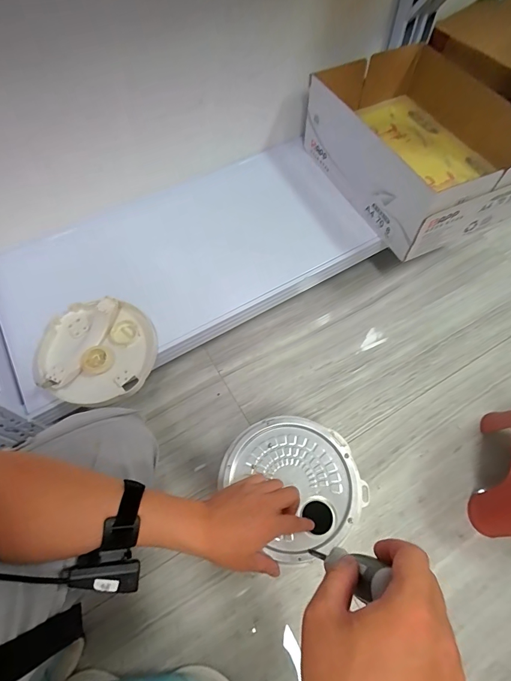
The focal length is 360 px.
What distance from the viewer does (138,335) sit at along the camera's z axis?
694 mm

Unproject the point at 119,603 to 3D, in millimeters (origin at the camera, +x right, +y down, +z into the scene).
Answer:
(-231, 446, 616)

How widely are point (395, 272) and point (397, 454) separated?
456 millimetres

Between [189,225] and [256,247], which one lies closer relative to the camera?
[189,225]

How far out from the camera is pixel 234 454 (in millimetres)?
538

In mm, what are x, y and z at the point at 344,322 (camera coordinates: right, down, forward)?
(213, -44, 867)

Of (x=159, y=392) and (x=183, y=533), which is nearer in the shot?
(x=183, y=533)

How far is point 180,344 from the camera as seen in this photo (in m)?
0.707

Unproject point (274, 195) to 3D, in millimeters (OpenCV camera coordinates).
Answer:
(53, -390, 978)

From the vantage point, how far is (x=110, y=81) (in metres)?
0.583

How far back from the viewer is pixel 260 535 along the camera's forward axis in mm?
423

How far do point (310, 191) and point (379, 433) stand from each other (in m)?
0.642

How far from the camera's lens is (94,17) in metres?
0.399

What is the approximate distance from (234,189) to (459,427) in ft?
2.510

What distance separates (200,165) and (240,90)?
8.62 inches

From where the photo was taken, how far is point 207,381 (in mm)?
801

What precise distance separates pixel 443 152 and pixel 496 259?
1.031ft

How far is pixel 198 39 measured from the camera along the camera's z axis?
1.931ft

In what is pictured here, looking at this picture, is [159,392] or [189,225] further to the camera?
[189,225]

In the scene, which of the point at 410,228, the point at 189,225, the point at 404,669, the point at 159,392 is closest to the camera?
the point at 404,669

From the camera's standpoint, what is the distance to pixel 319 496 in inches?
20.10

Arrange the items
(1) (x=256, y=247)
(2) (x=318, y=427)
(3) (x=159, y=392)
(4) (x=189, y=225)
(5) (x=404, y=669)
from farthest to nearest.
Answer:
(1) (x=256, y=247) → (4) (x=189, y=225) → (3) (x=159, y=392) → (2) (x=318, y=427) → (5) (x=404, y=669)

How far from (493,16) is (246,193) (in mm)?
766
